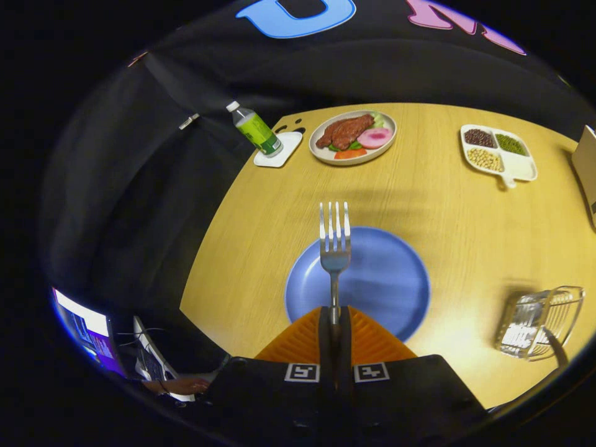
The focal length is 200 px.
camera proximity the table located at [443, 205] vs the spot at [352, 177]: the table located at [443, 205]
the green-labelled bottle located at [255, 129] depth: 0.45 m
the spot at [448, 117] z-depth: 0.31 m
